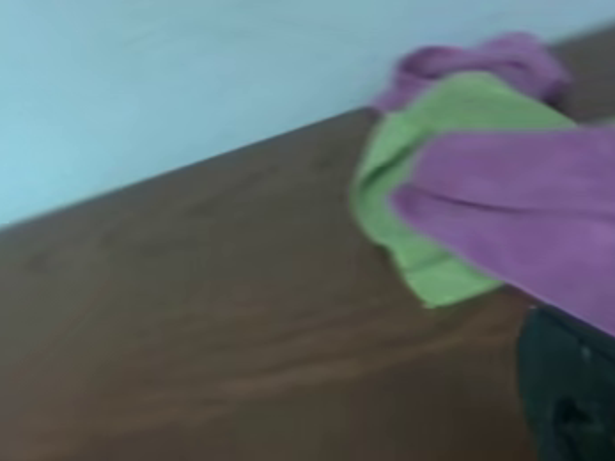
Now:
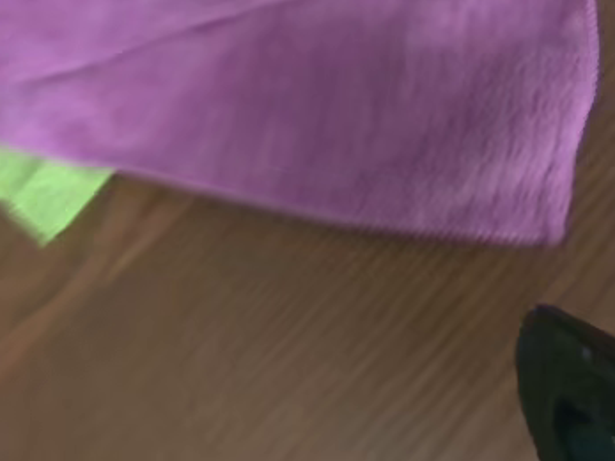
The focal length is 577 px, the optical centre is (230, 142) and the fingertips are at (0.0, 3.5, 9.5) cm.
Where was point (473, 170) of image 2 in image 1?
out of view
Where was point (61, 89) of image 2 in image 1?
[484, 216]
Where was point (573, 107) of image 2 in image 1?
out of view
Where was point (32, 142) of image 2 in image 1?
[448, 240]
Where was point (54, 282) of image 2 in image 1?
[424, 333]
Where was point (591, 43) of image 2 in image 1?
out of view
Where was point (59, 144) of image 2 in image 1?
[468, 248]
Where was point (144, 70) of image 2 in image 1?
[550, 228]
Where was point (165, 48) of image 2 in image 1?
[575, 221]
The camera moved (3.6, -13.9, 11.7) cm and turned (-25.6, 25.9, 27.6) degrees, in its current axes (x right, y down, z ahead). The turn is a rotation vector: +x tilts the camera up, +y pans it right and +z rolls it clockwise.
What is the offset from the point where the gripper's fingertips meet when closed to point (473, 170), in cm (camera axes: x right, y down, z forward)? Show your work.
Match in image 1: out of view, so can't triangulate
Depth ≈ 21.1 cm
Right of the camera = (x - centre x) × depth / focal length = (473 - 230) × 21.1 / 577 = 8.9 cm
Down from the camera = (y - centre y) × depth / focal length = (170 - 142) × 21.1 / 577 = 1.0 cm
Offset = (right, down, depth) - fingertips = (8.9, 1.0, 21.1) - (0.0, 3.5, 9.5) = (8.9, -2.5, 11.6) cm
Between the fingers? no
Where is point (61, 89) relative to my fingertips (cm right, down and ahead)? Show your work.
Match in image 1: (484, 216)
Lens distortion: small
With the camera's turn undone = (484, 216) rotated by (25.6, -25.9, -27.6) degrees = (164, -103)
Parallax in y = -103 - 89 = -192 px
Pixels from centre = -103 - 142 = -245 px
Depth = (focal length × move down - pixels from centre × move ahead) / parallax = (577 × (-13.9) - (-245) × 11.7) / (-192) = (-8020.3 - (-2866.5)) / (-192) = -5153.8 / (-192) = 26.8 cm
Right of the camera = (x - centre x) × depth / focal length = (61 - 230) × 26.8 / 577 = -7.8 cm
Down from the camera = (y - centre y) × depth / focal length = (89 - 142) × 26.8 / 577 = -2.5 cm
Offset = (right, down, depth) - fingertips = (-7.8, -2.5, 26.8) - (0.0, 3.5, 9.5) = (-7.8, -6.0, 17.3) cm
Between the fingers? no
